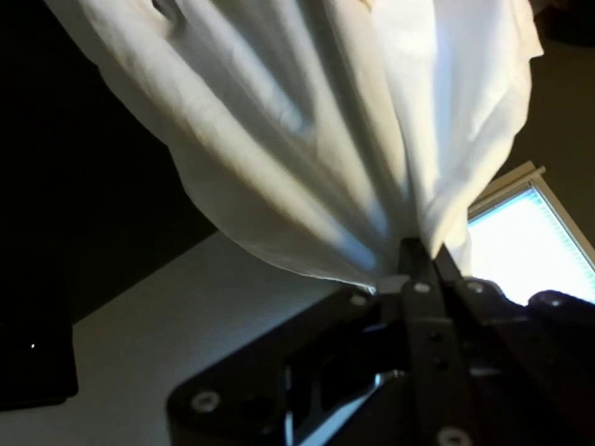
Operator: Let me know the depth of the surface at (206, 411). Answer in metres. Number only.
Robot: 0.08
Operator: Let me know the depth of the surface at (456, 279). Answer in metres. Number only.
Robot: 0.13
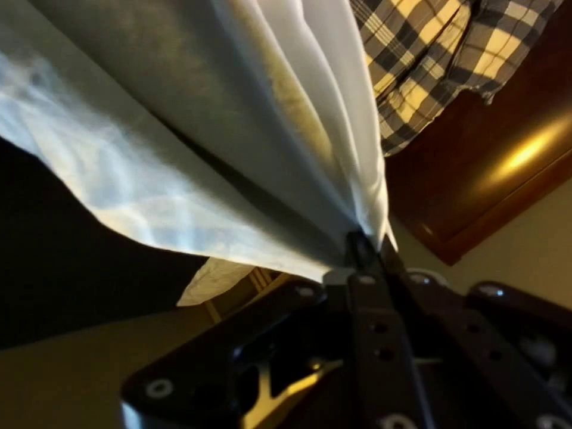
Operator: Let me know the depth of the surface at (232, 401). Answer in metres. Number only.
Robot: 0.09
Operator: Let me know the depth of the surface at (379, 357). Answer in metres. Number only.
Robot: 0.09
